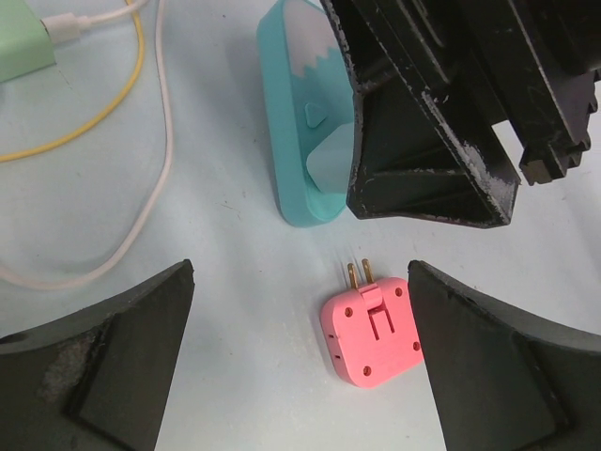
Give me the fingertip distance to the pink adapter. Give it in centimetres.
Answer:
9.3 centimetres.
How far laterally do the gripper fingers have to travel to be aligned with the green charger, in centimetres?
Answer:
Left by 13.0 centimetres.
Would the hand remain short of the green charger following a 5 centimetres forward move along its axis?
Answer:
Yes.
